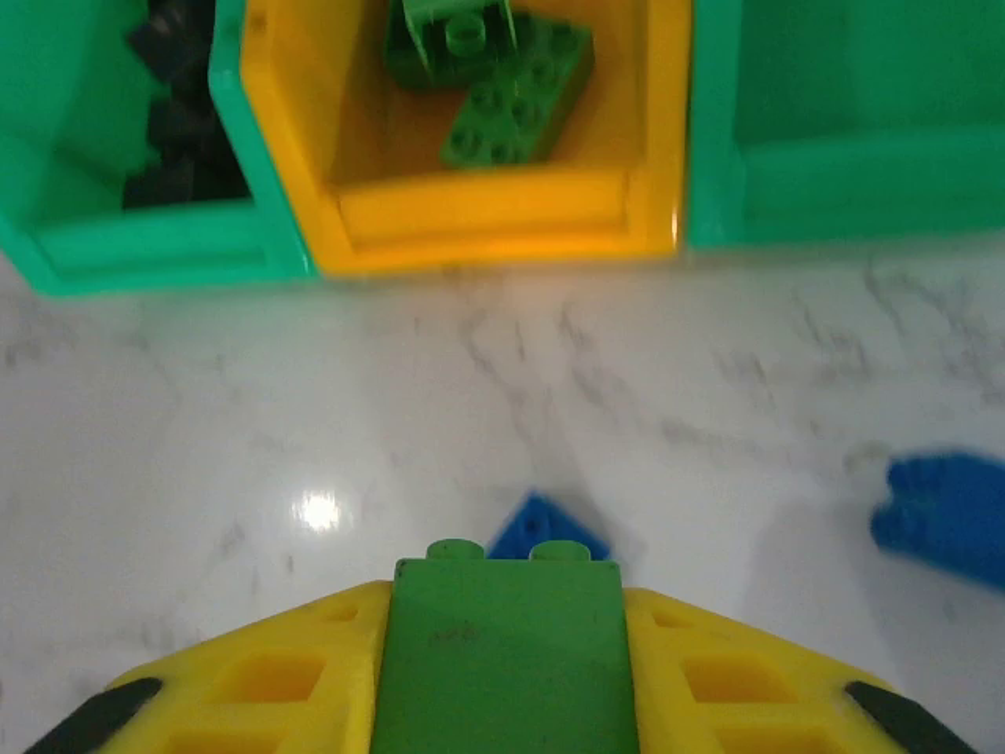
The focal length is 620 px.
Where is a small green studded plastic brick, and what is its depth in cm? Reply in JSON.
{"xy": [514, 113], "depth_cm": 21.3}
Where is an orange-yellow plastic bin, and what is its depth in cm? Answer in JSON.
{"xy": [354, 140], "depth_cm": 21.9}
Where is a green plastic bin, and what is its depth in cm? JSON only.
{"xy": [79, 93], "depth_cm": 24.8}
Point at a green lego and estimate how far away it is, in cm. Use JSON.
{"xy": [507, 658], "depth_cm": 7.8}
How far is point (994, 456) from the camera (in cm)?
18.6
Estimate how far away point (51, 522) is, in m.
0.25
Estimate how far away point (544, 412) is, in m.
0.22
